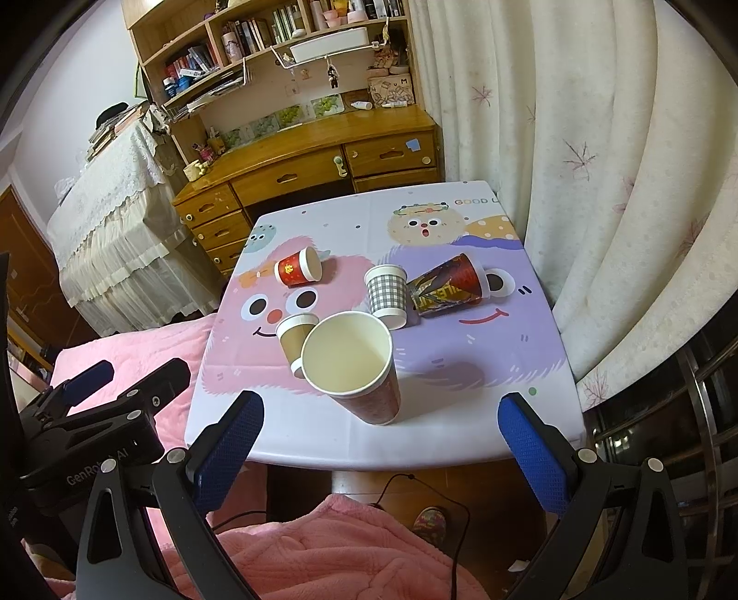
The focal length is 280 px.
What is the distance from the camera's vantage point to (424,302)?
1.431 ft

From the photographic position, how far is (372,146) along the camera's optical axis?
0.954 meters

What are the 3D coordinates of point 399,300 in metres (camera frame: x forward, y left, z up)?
(0.442, -0.032, 0.028)

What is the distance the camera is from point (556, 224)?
1.311ft

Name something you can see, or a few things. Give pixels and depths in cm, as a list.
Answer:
- grey checked cup (386,296): 43.9 cm
- small red cup (299,268): 53.0 cm
- dark red-gold cup (450,286): 42.3 cm
- large red cup (355,365): 29.7 cm
- cartoon tablecloth (461,416): 37.2 cm
- brown-sleeved cup (293,335): 42.7 cm

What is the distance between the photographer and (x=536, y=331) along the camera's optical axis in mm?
420

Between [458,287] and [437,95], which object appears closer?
[458,287]

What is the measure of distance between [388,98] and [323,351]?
4.652ft

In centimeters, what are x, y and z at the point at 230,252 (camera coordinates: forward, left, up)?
(131.5, 78.7, 35.0)

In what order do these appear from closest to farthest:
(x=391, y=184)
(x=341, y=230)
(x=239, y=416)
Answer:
(x=239, y=416), (x=341, y=230), (x=391, y=184)

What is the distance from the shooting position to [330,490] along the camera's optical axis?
0.925 m

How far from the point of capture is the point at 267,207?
3.758 ft

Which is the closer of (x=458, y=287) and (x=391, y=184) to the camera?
(x=458, y=287)

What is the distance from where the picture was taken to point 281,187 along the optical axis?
1.063 m

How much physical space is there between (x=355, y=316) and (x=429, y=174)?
1.002 metres

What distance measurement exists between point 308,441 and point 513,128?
691 mm

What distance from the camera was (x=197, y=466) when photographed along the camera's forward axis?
2.52 inches

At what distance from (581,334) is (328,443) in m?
0.409
